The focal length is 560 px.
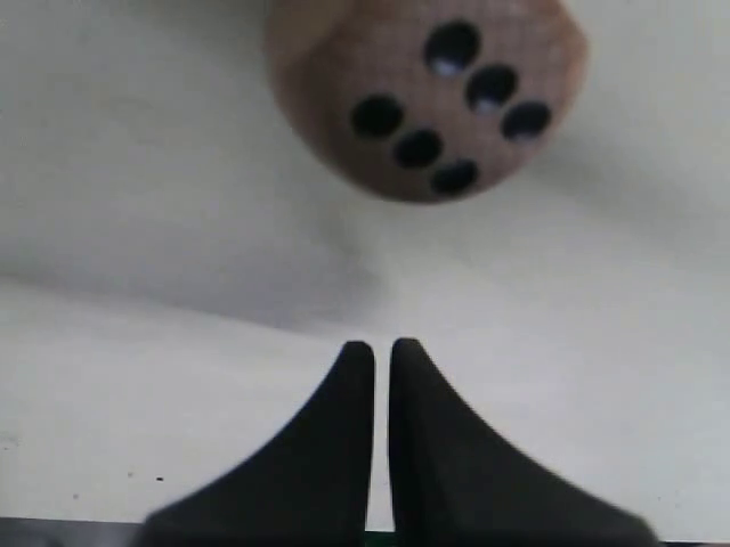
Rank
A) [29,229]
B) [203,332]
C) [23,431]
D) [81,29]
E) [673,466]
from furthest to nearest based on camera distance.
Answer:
[673,466] → [23,431] → [203,332] → [29,229] → [81,29]

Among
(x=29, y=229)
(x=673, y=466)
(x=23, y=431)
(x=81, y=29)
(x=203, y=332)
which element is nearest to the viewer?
(x=81, y=29)

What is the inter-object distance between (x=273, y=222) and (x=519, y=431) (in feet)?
0.439

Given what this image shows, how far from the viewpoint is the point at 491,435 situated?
0.259ft

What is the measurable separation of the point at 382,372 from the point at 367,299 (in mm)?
34

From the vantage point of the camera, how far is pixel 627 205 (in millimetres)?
118

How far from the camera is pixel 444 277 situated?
0.416ft

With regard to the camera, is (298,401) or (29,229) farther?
(298,401)

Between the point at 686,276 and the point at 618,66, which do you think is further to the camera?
the point at 686,276

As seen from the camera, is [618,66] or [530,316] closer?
[618,66]

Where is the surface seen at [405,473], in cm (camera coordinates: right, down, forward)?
(0.7, 3.6, 9.0)

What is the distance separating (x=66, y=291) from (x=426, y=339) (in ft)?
0.272

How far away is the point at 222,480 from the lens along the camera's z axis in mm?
66

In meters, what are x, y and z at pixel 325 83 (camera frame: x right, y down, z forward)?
(-0.004, -0.017, 0.056)

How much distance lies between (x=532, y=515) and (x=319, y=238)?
0.067 m

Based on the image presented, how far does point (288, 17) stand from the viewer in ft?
0.208

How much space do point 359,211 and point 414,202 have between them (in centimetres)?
4.1

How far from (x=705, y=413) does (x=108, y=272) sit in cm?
21.0

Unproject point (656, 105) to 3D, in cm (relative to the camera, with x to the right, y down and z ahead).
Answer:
(5.1, -2.5, 9.9)

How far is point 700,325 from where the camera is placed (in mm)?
161

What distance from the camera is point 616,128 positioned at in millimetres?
102

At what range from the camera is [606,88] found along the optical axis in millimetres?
95

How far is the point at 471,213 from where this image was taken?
4.44 inches
